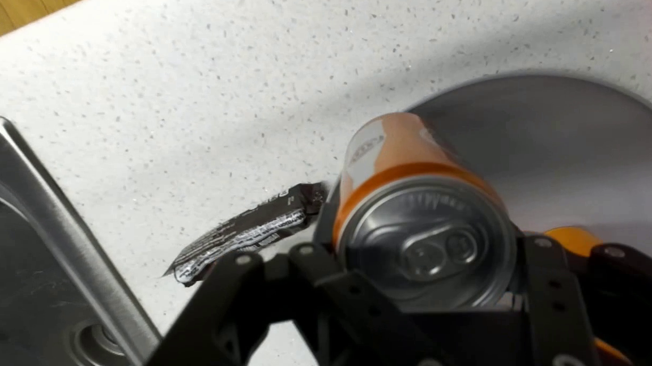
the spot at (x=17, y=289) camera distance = 0.528 m
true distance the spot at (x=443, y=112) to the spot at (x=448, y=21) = 0.055 m
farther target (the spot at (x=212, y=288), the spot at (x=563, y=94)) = the spot at (x=563, y=94)
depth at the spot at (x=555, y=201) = 0.267 m
